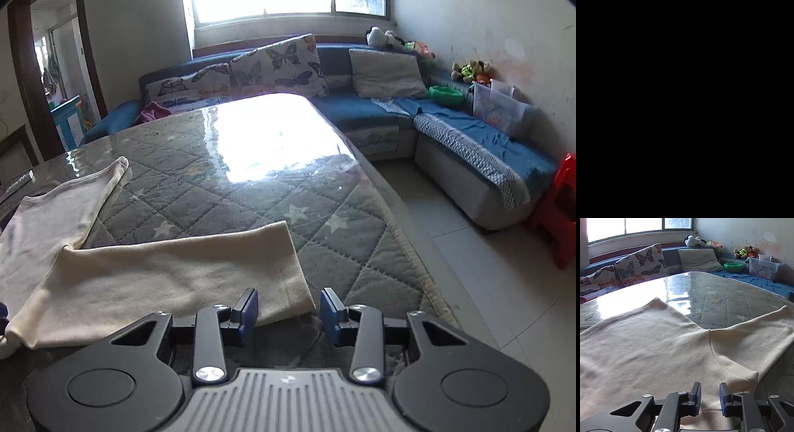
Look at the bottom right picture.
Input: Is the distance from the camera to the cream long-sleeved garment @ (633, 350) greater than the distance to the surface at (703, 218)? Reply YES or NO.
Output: NO.
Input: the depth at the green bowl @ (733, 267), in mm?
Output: 2030
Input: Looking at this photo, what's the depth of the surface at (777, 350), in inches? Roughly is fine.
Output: 8
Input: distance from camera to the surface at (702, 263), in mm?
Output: 2176
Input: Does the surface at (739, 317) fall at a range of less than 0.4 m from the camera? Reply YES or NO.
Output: YES.
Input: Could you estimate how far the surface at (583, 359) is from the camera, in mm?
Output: 233
